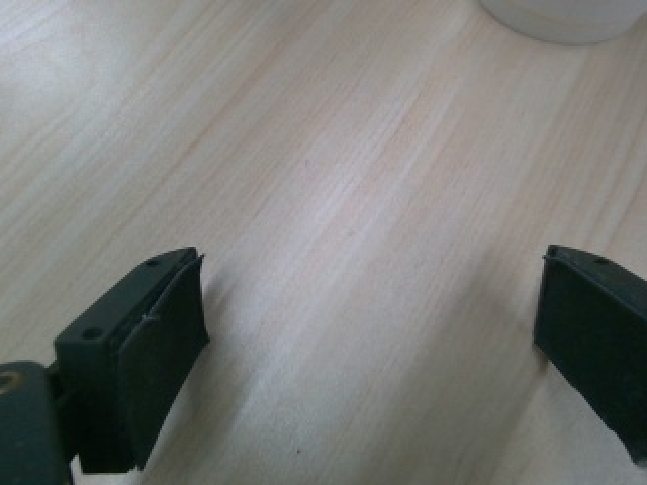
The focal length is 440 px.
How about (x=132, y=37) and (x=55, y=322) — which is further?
(x=132, y=37)

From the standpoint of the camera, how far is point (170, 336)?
0.252 ft

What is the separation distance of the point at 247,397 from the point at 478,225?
0.243 ft

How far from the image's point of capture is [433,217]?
120mm

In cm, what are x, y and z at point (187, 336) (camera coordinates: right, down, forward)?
(-2.6, 1.8, 8.3)

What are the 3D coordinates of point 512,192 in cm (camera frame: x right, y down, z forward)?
(5.3, -1.4, 12.3)

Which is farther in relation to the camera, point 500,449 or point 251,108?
point 251,108

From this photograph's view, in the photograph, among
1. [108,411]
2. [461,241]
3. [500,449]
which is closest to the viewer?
[108,411]

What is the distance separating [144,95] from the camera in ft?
0.45

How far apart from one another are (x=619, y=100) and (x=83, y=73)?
0.556ft

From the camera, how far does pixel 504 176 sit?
125mm

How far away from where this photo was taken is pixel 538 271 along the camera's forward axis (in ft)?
0.37

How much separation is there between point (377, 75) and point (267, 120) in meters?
0.04

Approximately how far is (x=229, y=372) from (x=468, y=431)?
2.21 inches

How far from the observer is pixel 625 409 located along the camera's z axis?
70 millimetres

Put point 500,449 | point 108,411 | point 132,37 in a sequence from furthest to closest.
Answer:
point 132,37 → point 500,449 → point 108,411

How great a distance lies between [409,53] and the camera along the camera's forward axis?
0.14 m

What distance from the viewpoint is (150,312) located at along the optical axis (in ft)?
0.23

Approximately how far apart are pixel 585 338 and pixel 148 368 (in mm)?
76

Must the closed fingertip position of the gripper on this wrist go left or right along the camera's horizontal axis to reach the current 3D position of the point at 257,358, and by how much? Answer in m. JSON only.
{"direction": "left", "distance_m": 0.026}

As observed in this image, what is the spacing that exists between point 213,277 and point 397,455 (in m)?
0.06

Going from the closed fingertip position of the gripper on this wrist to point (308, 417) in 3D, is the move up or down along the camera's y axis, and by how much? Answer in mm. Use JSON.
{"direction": "down", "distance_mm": 32}

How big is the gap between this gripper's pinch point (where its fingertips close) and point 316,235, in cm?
1.6

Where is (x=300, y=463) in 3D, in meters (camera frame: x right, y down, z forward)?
(-0.005, 0.048, 0.095)

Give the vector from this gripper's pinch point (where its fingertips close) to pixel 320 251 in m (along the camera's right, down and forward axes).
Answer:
(-0.012, -0.005, 0.002)

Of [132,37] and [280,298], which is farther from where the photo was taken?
[132,37]

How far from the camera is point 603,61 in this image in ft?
0.47
